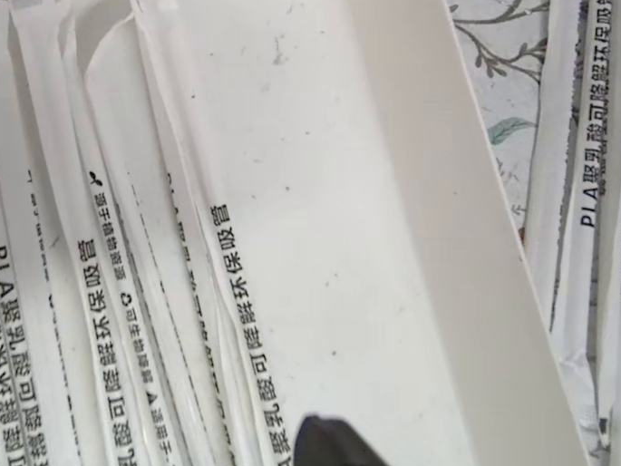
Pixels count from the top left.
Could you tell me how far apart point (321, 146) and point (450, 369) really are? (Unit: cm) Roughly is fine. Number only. 8
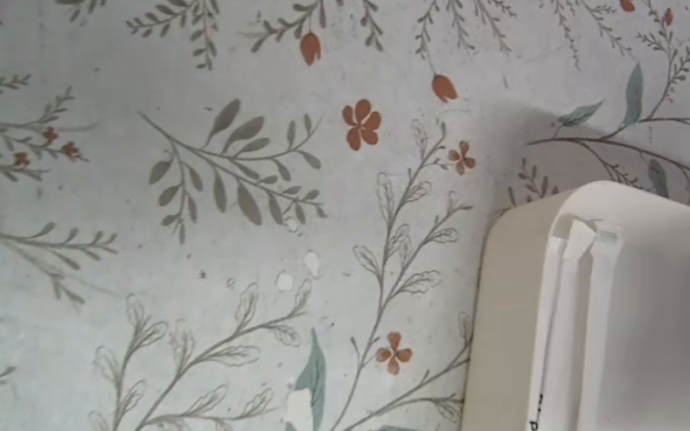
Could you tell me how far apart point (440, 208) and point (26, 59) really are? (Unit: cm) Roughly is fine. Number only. 15
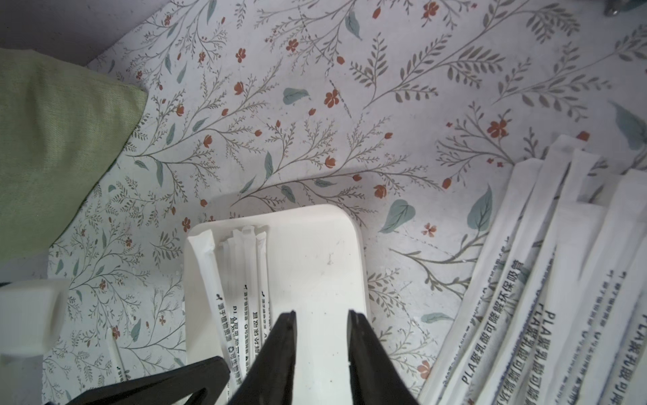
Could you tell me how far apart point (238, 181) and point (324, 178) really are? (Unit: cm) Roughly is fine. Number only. 11
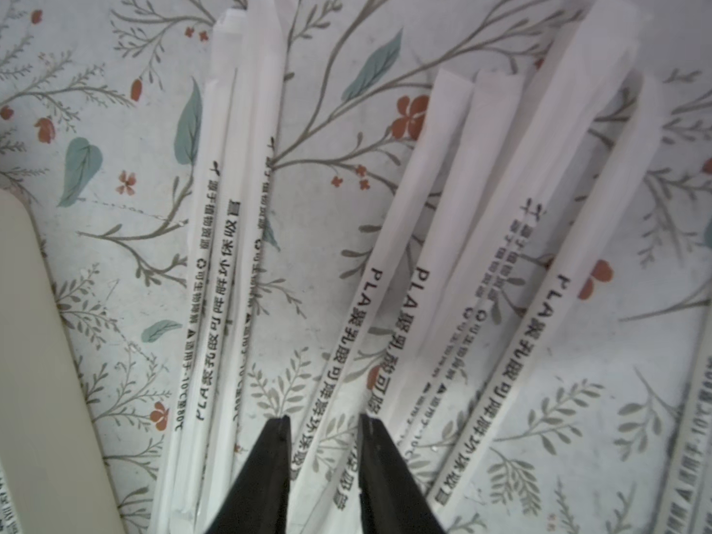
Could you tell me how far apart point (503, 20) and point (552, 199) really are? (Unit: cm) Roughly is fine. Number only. 6
